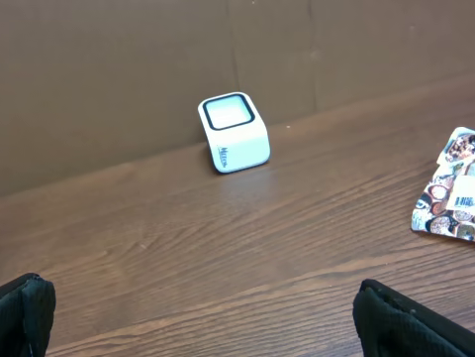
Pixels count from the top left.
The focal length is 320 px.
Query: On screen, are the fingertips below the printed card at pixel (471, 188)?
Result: yes
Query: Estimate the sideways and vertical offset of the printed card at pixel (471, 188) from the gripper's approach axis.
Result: right: 0.264 m; down: 0.072 m
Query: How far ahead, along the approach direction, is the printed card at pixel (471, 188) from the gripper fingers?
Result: 0.203 m
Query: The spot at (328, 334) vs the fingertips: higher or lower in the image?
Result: lower
